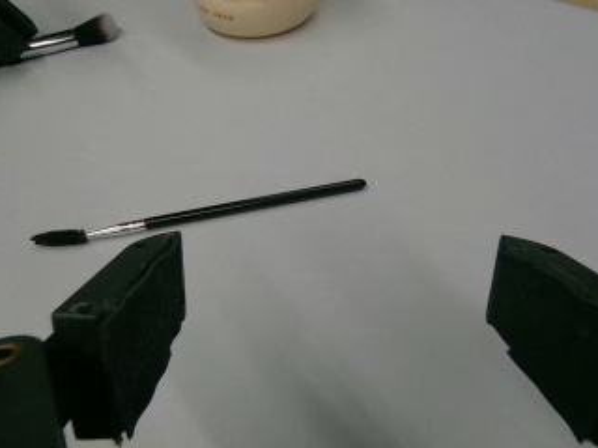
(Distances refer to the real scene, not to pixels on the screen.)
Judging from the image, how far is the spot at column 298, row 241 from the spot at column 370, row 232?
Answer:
~4 centimeters
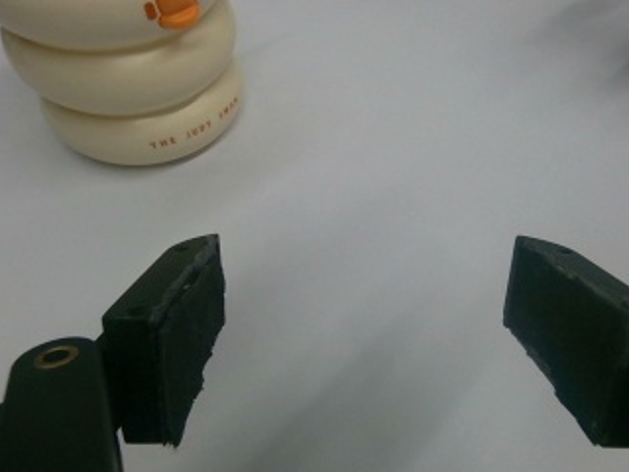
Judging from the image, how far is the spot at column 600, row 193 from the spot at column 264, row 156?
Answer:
~19 centimeters
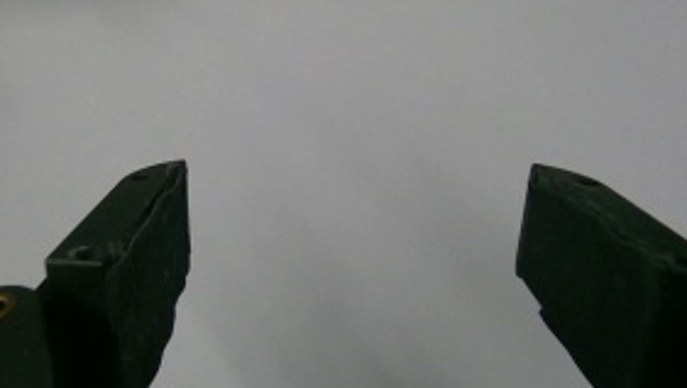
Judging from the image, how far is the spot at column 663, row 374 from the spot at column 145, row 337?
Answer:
~7 centimeters
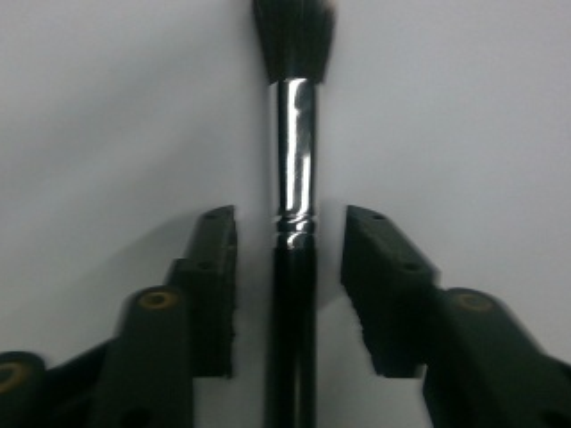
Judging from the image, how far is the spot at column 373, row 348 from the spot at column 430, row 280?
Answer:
~2 centimeters
